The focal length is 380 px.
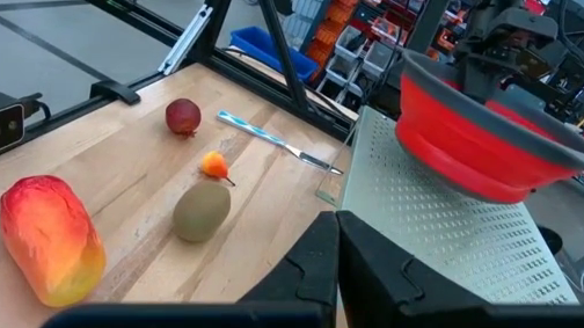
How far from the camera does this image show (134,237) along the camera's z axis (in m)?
0.359

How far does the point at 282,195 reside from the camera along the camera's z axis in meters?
0.514

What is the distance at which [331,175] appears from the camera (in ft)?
2.026

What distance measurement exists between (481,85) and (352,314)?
0.410m

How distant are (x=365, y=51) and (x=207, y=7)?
1.760m

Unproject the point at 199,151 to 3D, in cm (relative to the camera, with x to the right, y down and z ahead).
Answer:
(-12.6, -1.8, 51.0)

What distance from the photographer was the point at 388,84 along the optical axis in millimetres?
666

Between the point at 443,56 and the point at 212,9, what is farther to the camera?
the point at 443,56

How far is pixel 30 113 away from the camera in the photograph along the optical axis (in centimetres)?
38.6

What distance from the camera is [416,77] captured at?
0.323 meters

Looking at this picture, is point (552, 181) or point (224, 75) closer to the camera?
point (552, 181)

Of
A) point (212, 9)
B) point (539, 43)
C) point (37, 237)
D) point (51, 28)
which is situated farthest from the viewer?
point (51, 28)

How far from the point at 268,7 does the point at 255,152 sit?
0.900 feet

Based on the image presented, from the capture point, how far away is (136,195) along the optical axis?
1.313ft

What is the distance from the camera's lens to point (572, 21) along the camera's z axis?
4.127 meters

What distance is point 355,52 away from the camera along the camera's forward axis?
7.560 ft

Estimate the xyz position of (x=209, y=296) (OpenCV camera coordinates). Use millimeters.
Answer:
(-77, 123, 345)

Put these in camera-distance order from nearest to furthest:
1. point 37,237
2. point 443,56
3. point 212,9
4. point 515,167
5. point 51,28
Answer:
point 37,237
point 515,167
point 212,9
point 443,56
point 51,28

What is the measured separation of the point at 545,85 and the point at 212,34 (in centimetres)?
205.2

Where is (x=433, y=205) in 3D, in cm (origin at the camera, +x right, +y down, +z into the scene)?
(13.1, 3.8, 33.8)

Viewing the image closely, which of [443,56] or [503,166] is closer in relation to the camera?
[503,166]

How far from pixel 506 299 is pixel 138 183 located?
1.210 feet

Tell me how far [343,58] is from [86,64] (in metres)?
1.552
